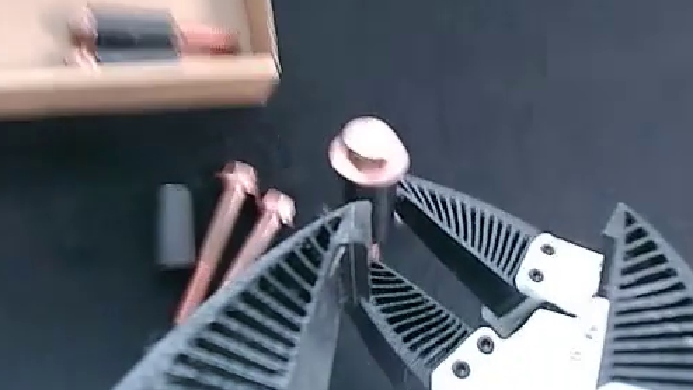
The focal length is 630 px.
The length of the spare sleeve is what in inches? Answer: 1.6in.
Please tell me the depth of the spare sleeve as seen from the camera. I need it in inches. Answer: 11.5in.
